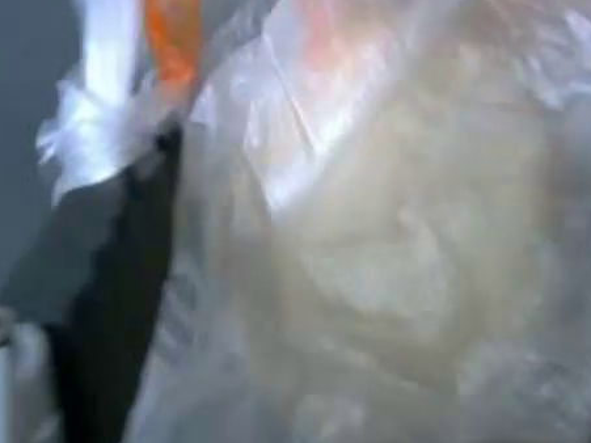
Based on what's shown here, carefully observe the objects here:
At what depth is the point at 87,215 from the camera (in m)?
0.10

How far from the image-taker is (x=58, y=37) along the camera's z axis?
194mm

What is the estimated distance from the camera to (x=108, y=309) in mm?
93

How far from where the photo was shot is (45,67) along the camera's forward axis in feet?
0.62

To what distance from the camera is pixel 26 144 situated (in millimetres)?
175

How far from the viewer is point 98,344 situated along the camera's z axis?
0.295 feet

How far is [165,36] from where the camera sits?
12.9 cm

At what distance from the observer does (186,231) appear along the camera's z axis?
11.8cm

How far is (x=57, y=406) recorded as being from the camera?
8.3 cm
